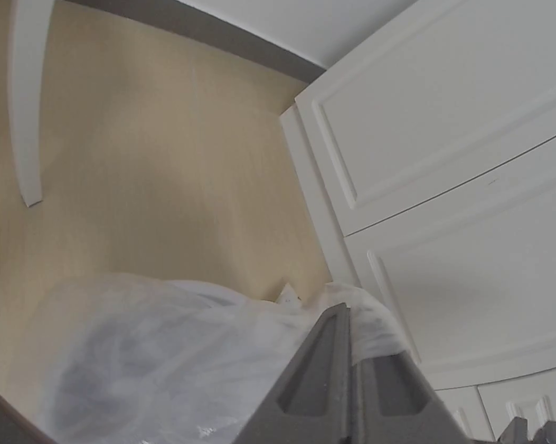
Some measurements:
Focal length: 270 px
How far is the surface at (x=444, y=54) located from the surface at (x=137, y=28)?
About 27.7 inches apart.
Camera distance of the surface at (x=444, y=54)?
Close to 15.6 inches.
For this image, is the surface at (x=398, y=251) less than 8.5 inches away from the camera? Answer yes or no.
no
